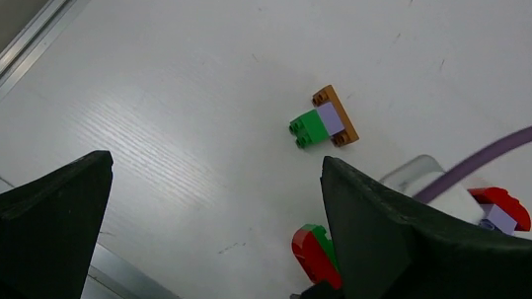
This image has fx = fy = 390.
[request] Which horizontal direction in the frame leads the red lego seen at column 496, row 195 to the purple brick seen at column 332, row 121?
[reply] left
[request] So if the arm pushes the gripper 0.07 m forward, do the fingertips end up past the purple brick seen at column 332, row 121 or not? Yes or no?
[reply] No.
[request] Along the horizontal axis of the image, is the red lego seen at column 496, row 195 left or right of the green lego seen at column 307, row 128?
[reply] right
[request] Would a 0.3 m forward shift leave the gripper's fingertips beyond the red lego seen at column 496, row 195? Yes or no?
[reply] Yes.
[request] which way does the green lego seen at column 307, row 128 move in the image to get to the red lego seen at column 496, row 195, up or down?
[reply] down
[request] Looking at this image, if the gripper moves 0.32 m forward, will the fingertips stop short of the green lego seen at column 307, row 128? Yes or no?
[reply] No.
